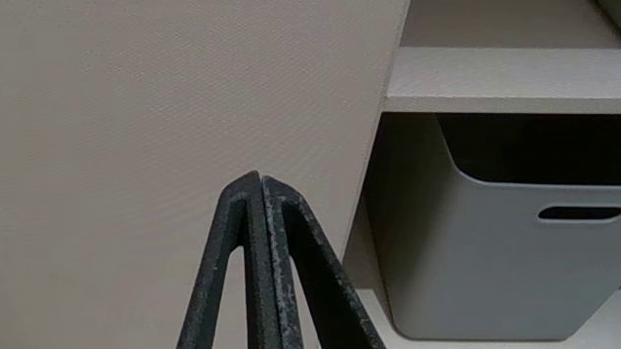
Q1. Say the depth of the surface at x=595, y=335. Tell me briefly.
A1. 87.8 cm or so.

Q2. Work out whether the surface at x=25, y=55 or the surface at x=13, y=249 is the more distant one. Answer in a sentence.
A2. The surface at x=13, y=249 is the more distant one.

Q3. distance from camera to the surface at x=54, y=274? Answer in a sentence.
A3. The camera is 59.4 cm from the surface at x=54, y=274.

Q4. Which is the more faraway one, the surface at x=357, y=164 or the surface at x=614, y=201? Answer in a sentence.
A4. The surface at x=614, y=201 sits farther back.

